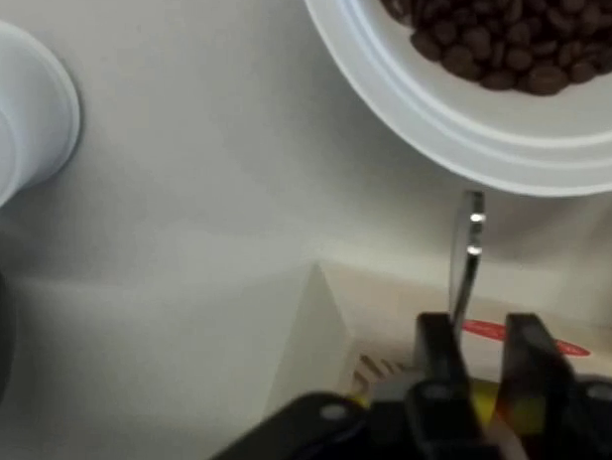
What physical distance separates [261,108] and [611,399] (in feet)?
0.47

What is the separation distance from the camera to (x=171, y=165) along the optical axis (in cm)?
23.0

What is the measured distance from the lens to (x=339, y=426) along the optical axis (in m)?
0.11

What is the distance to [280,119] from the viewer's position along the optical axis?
0.754 feet

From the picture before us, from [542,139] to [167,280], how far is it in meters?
0.13

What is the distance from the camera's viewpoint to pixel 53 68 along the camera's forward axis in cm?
21.2

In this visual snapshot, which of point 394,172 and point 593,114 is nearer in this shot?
point 593,114

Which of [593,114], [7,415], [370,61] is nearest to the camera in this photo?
[370,61]

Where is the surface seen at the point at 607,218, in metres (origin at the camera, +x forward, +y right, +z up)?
(0.255, 0.108, 0.004)

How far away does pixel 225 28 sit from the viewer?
0.22 meters

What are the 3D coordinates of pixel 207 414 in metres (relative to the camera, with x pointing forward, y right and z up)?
(0.261, -0.035, -0.067)

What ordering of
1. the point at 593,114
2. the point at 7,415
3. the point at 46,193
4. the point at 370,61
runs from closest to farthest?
1. the point at 370,61
2. the point at 593,114
3. the point at 46,193
4. the point at 7,415

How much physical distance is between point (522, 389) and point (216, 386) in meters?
0.13

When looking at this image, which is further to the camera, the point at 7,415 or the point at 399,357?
the point at 7,415

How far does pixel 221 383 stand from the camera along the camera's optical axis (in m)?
0.26

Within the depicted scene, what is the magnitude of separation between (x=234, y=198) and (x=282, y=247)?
0.02 meters

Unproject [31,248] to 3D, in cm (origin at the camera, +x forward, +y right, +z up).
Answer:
(23.3, -8.6, -0.6)

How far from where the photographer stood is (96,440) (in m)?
0.26

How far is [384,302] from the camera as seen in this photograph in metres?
0.22

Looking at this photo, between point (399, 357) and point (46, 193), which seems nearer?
point (399, 357)

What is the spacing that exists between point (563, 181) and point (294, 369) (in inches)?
4.02

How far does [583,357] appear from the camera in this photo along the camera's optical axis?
0.738 ft

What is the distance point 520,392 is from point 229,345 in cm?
11.9
